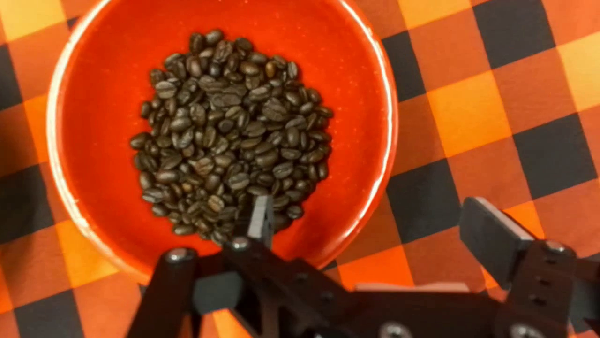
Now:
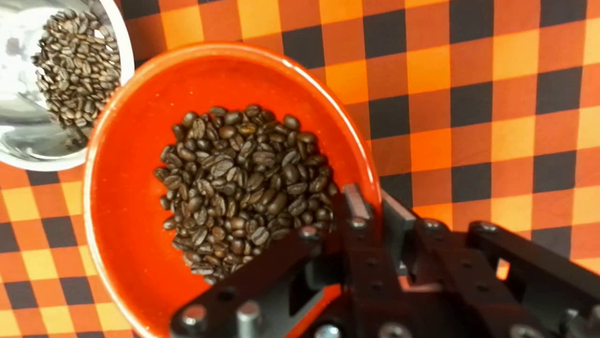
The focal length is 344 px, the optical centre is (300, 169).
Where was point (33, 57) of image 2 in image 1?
out of view
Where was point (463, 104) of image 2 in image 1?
[540, 158]
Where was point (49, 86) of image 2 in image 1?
out of view
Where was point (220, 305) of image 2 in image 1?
on the gripper
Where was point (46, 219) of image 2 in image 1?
out of view
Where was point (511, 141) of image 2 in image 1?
out of view
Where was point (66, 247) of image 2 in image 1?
out of view
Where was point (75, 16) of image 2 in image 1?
out of view
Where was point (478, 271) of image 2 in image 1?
on the gripper
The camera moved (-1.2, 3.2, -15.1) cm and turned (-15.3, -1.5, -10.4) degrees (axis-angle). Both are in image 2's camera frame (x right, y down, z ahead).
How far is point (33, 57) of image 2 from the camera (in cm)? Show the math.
Match in image 1: out of view, so can't triangulate
Depth by eye ≈ 36.5 cm
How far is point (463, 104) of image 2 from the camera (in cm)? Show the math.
Match in image 1: (540, 158)
Lens distortion: small
With the camera's turn undone = (540, 158) rotated by (15.3, 1.5, 10.4) degrees = (567, 110)
Shift in x = 567 - 463 = 104 px
Pixels from centre = 567 - 300 = 267 px
Depth = (focal length · move right - pixels from centre · move ahead) / shift = (344 · (-1.2) - 267 · (-15.1)) / 104 = (-412.8 - (-4031.7)) / 104 = 3618.9 / 104 = 34.8 cm
